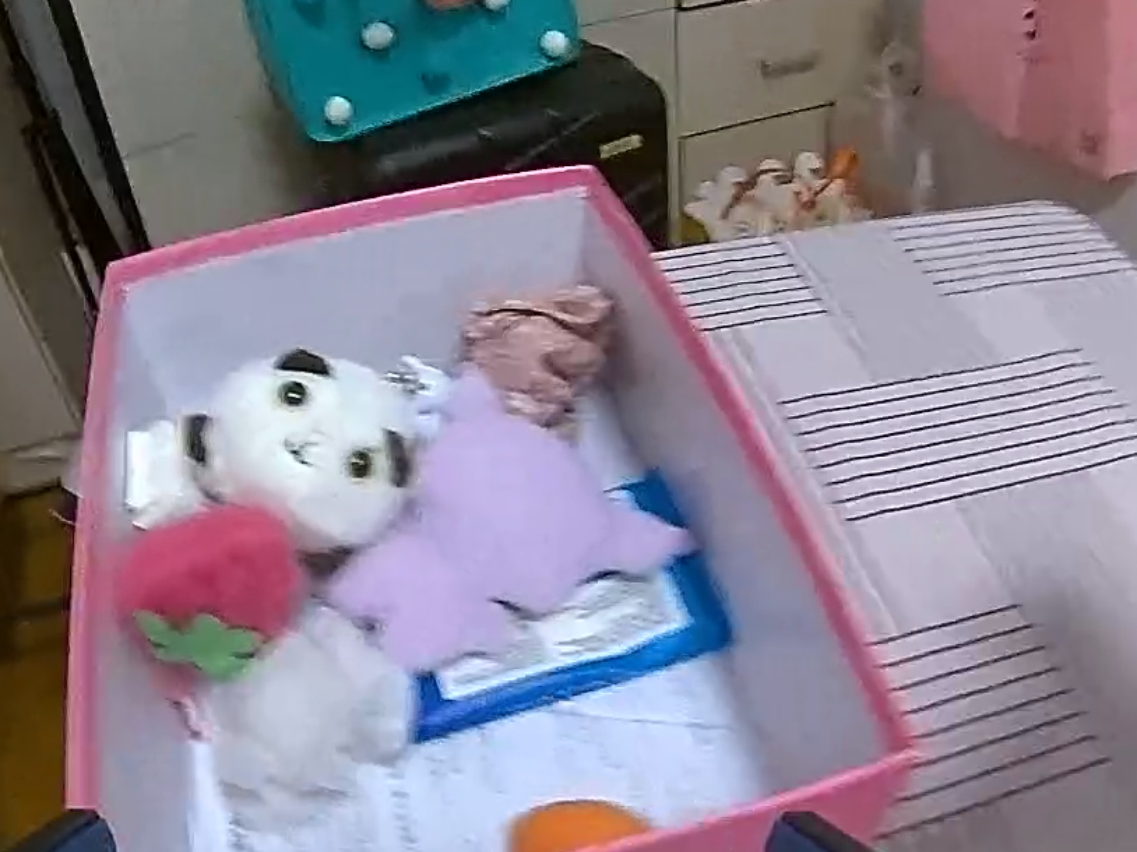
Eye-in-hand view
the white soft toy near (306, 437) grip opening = 7.3 cm
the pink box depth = 42.4 cm
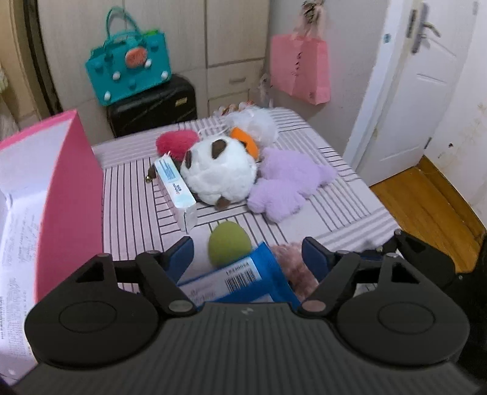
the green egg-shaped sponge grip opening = 3.8 cm
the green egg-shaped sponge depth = 19.3 cm
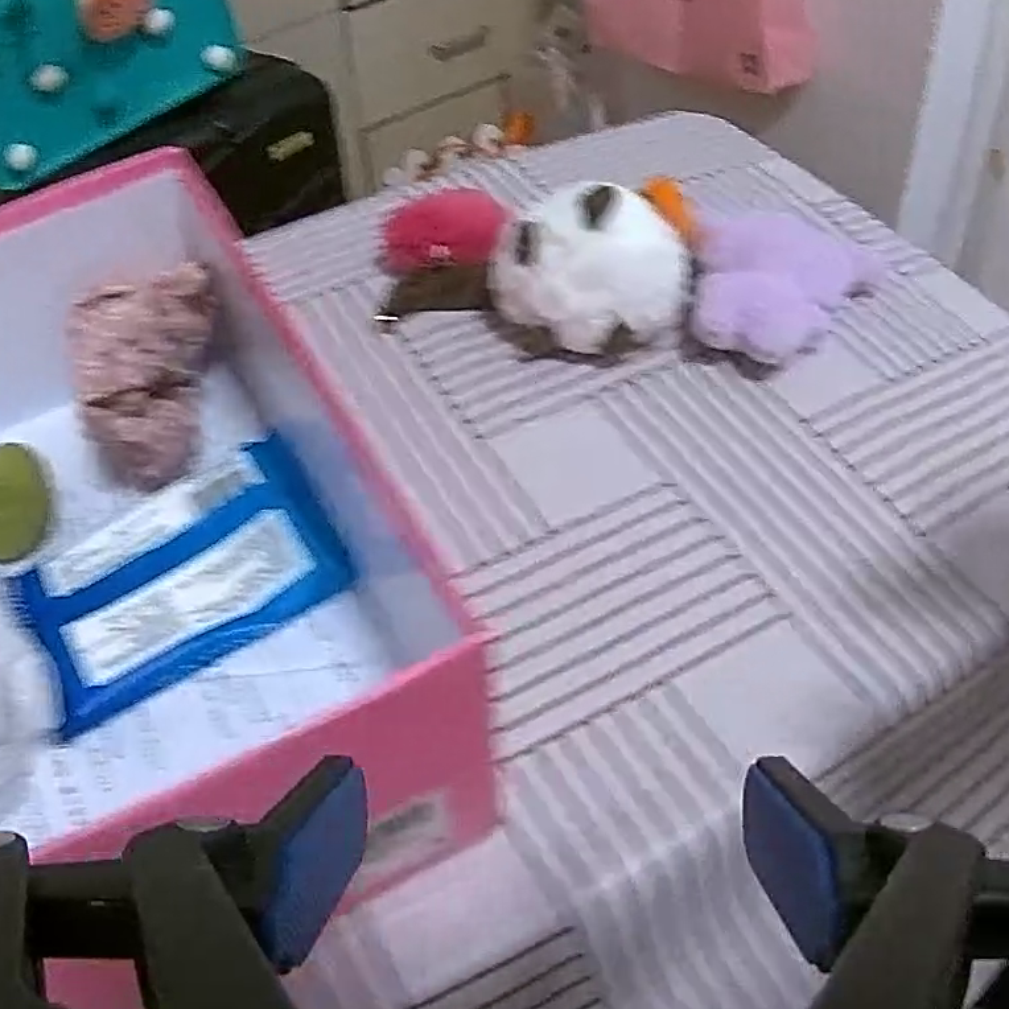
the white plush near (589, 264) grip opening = 8.8 cm
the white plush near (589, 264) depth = 39.9 cm
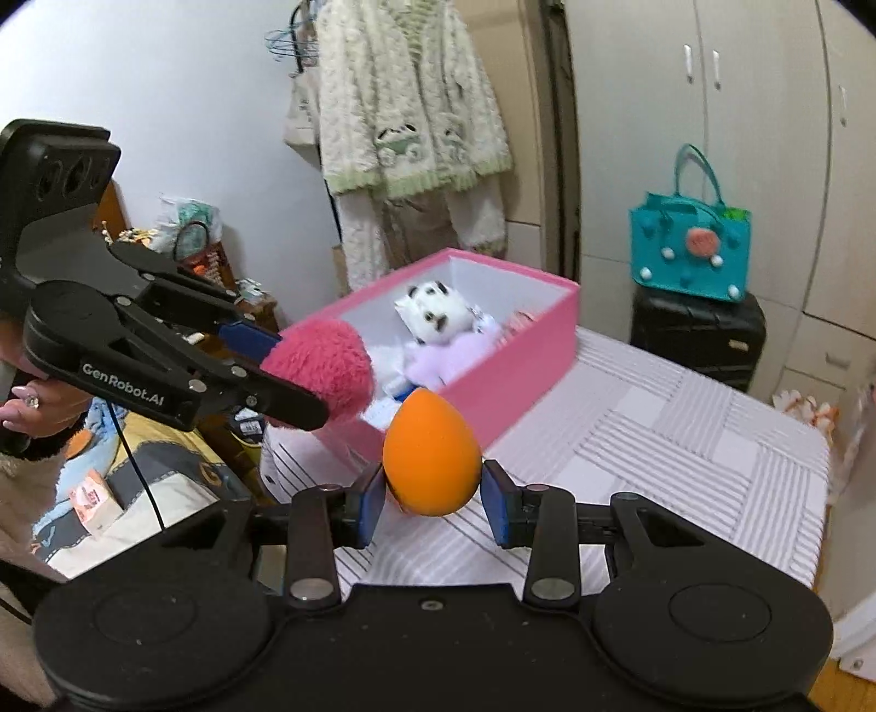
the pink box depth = 37.7 cm
